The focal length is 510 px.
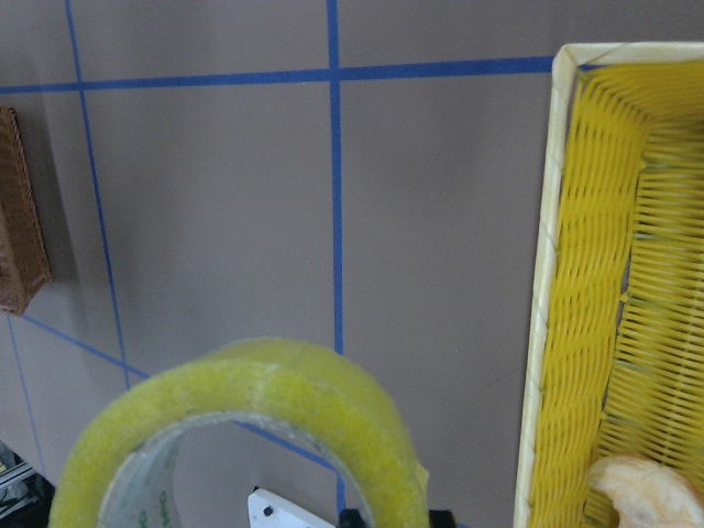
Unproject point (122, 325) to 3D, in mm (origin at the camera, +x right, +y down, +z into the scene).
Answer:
(-327, 89, 722)

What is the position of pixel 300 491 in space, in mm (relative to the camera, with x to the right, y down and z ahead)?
(-58, 259, 575)

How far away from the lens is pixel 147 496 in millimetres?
139

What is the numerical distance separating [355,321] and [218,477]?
0.354 meters

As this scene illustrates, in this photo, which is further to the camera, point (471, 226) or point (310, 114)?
point (310, 114)

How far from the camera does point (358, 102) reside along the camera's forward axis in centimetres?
40.8

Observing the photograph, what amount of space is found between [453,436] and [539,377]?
0.155m

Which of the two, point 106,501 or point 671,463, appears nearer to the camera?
point 106,501

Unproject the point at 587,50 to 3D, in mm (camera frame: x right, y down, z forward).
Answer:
(117, -106, 251)

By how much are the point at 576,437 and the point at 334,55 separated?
0.334 meters

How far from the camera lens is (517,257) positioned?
36.4 cm

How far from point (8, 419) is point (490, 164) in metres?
1.233

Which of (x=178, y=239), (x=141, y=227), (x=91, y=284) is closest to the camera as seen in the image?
(x=178, y=239)

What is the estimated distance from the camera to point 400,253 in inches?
16.59

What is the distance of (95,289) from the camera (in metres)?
0.742

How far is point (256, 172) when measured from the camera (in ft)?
1.616

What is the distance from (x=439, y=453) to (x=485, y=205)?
0.228 m

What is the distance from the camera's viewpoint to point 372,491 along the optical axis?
11.6 cm

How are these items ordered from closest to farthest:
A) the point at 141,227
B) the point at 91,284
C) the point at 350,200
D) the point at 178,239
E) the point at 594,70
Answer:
the point at 594,70, the point at 350,200, the point at 178,239, the point at 141,227, the point at 91,284

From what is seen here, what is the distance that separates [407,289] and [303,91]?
19.2 cm

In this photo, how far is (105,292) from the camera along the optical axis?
727 mm

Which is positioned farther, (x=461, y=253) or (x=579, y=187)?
(x=461, y=253)

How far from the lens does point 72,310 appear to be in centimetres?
80.4
